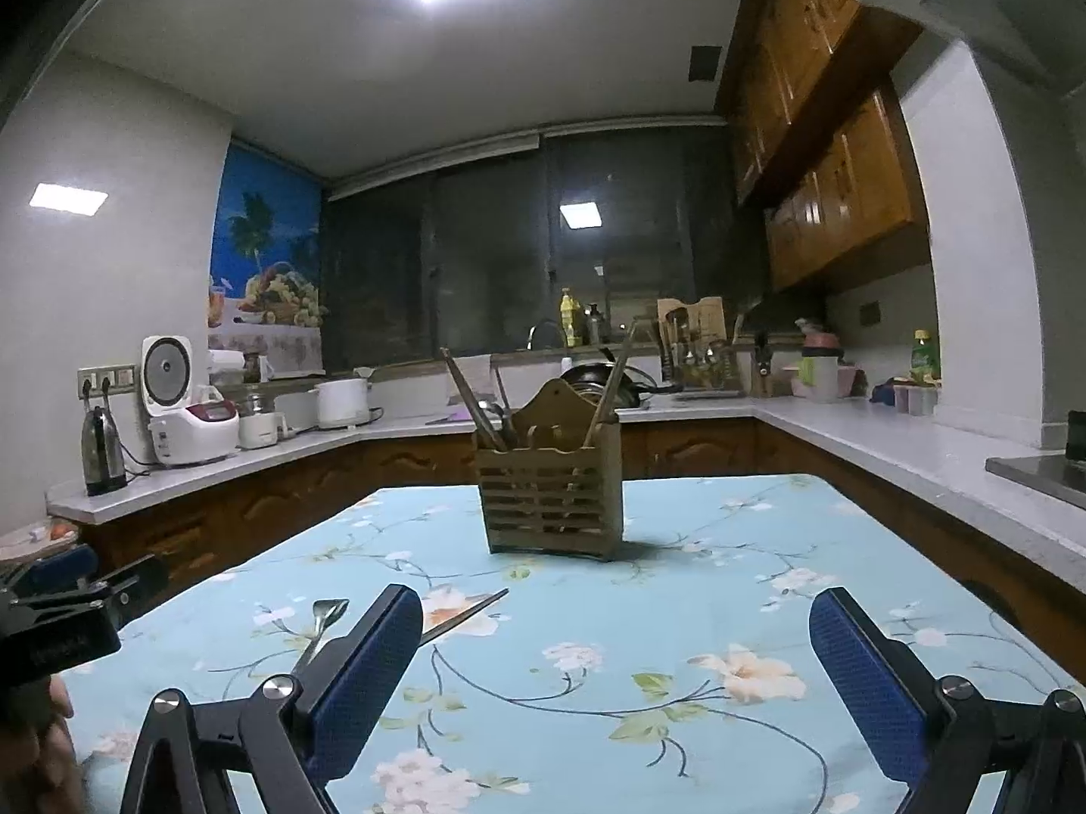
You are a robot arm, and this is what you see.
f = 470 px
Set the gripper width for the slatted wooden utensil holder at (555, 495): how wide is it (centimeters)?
14.7 centimeters
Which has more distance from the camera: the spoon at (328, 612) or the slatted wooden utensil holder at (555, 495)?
the slatted wooden utensil holder
